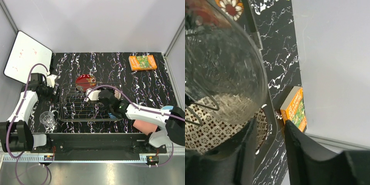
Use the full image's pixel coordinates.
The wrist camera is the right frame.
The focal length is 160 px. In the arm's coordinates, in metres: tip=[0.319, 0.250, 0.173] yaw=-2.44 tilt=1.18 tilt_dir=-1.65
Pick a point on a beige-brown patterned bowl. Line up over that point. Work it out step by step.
Beige-brown patterned bowl: at (213, 132)
Where the gripper would land: (187, 108)
Gap right in the image ≈ 0.035 m
Gap up in the image ≈ -0.042 m
Image right, in the arm's axes = (cos(yaw), sin(yaw)) = (cos(-2.44), sin(-2.44)) = (-0.764, -0.645)
Image up, in the arm's axes = (-sin(yaw), cos(yaw)) = (0.645, -0.764)
Move = gap right * image right + gap up * image up = 0.035 * (-0.764, -0.645) + (-0.042) * (0.645, -0.764) = (-0.054, 0.010) m
Target = tip + move = (0.319, 0.250) + (-0.054, 0.010) = (0.265, 0.260) m
Distance to move = sqrt((-0.054)^2 + 0.010^2) = 0.055 m
Already lined up (within 0.02 m)? 0.055 >= 0.02, so no
